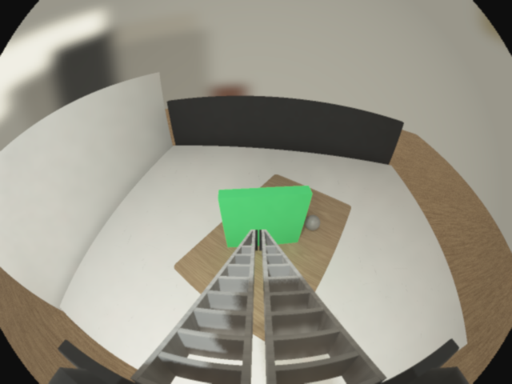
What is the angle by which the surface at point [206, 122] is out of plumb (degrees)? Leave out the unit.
0
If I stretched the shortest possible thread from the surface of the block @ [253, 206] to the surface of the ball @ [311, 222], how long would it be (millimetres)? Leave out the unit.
29
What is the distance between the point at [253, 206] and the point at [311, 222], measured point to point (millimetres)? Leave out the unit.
177
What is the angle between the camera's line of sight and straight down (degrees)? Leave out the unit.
49
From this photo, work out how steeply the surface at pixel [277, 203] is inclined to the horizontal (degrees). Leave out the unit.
90
